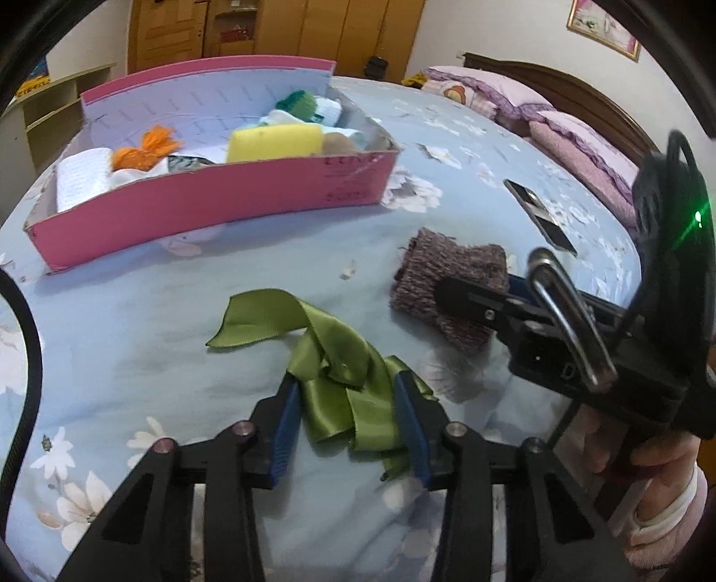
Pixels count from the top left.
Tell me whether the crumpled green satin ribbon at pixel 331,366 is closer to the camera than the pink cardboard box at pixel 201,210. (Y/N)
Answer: Y
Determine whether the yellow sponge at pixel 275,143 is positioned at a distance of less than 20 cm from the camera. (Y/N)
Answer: Y
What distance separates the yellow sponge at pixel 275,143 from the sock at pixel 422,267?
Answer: 115 mm
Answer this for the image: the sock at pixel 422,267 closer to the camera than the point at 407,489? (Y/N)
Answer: N
